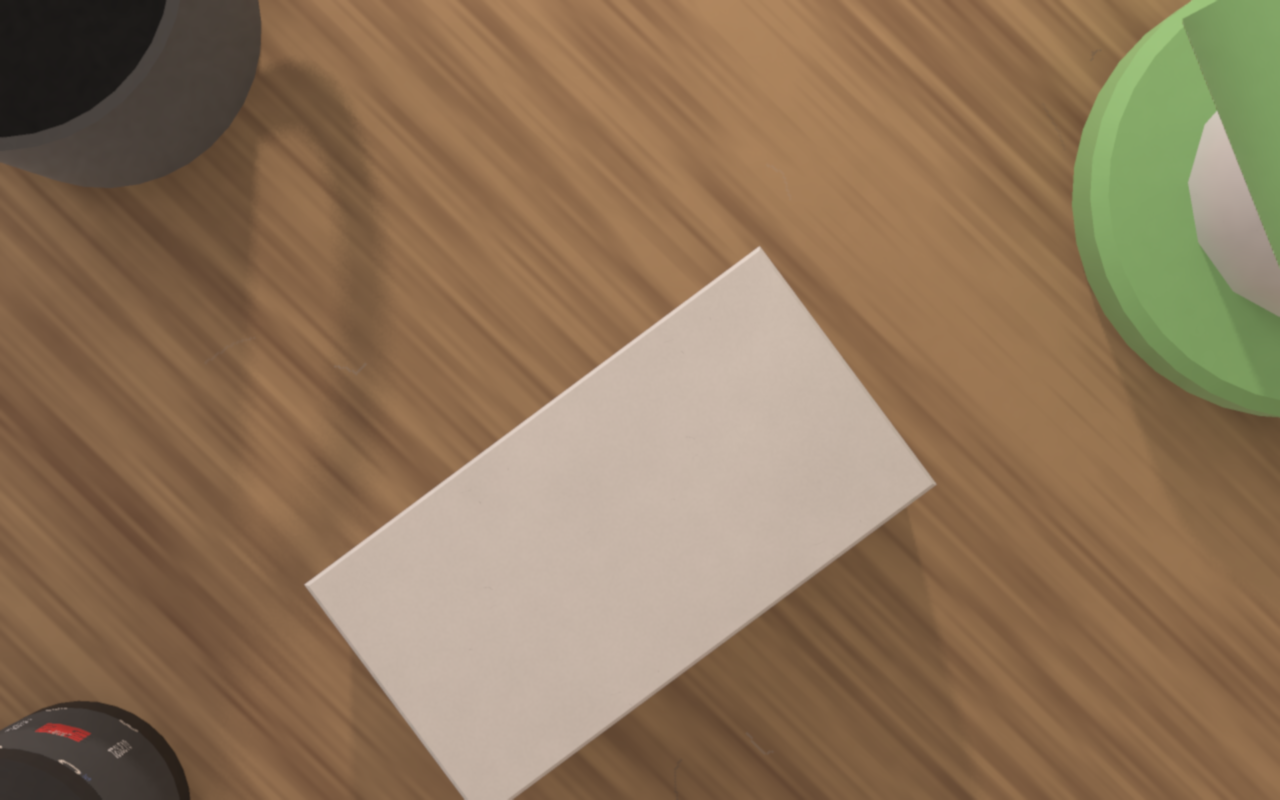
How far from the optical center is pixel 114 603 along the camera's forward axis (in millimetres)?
672

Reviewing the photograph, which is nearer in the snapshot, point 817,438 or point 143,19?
point 817,438

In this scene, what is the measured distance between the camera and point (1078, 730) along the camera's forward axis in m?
0.672

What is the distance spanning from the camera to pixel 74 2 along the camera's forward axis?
0.666 metres

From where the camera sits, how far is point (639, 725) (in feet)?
2.206

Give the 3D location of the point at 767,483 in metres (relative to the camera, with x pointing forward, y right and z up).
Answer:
(0.580, 0.030, -0.020)

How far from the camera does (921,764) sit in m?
0.673

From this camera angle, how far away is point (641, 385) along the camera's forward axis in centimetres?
58.0

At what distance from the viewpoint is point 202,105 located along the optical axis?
62.6 centimetres

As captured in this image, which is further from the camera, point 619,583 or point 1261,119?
point 619,583

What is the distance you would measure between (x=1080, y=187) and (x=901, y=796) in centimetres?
17.3

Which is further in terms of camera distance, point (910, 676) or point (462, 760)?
point (910, 676)

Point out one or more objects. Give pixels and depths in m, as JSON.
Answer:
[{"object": "box", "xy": [621, 533], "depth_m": 0.581}]

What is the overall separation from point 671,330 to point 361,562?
0.092 m

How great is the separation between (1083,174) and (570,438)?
6.59 inches

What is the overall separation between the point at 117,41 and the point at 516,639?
210mm

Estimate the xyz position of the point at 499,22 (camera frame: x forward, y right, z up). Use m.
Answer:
(0.670, -0.039, 0.103)

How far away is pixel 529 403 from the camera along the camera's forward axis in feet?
2.202
